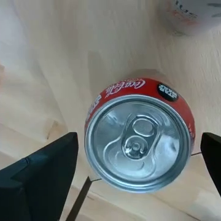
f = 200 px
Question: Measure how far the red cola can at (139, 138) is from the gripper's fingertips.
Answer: Roughly 0.010 m

